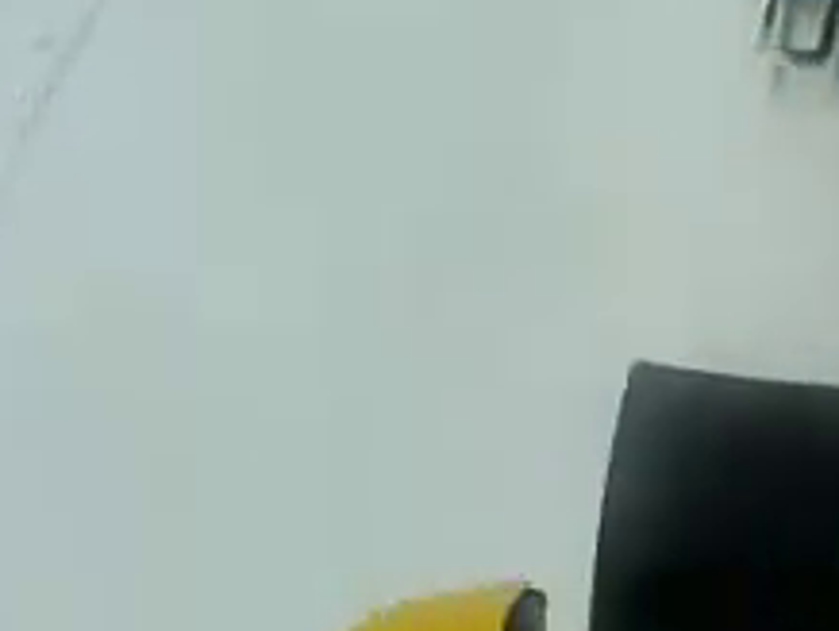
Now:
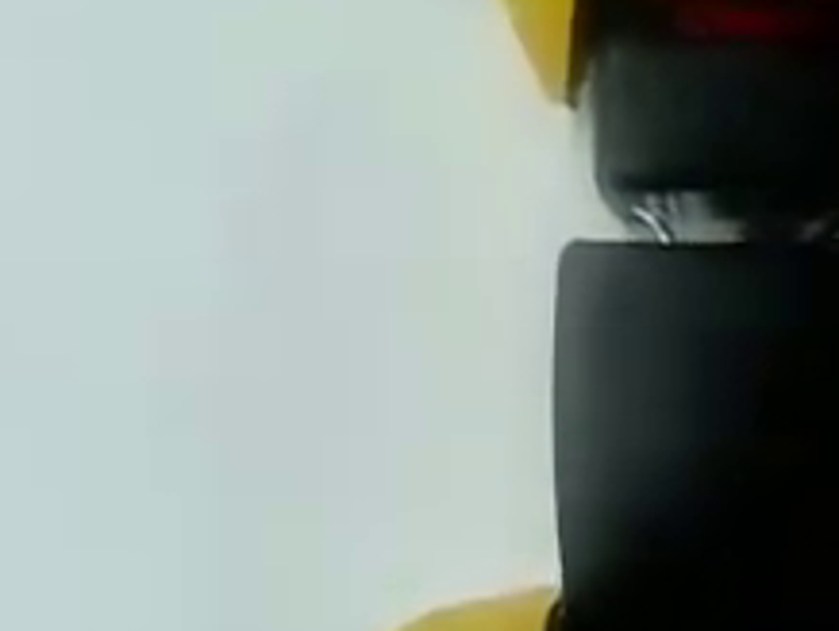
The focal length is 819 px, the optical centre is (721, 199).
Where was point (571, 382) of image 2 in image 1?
[625, 444]
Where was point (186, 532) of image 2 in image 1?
[298, 515]
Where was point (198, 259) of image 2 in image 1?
[343, 304]
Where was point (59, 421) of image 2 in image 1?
[200, 410]
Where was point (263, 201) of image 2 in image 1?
[404, 268]
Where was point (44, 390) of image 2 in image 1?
[190, 383]
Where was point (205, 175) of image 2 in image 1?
[357, 237]
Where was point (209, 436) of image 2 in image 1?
[332, 444]
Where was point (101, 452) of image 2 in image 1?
[235, 441]
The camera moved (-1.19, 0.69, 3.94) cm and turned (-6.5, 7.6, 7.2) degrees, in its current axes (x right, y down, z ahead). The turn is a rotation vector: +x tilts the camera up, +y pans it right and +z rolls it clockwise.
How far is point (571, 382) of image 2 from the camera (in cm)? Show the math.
Same point in image 1: (625, 444)
Lens distortion: too large to triangulate
Estimated depth ~ 10.2 cm
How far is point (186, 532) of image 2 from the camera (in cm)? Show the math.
Same point in image 1: (298, 515)
Lens distortion: too large to triangulate
Estimated depth ~ 12.6 cm
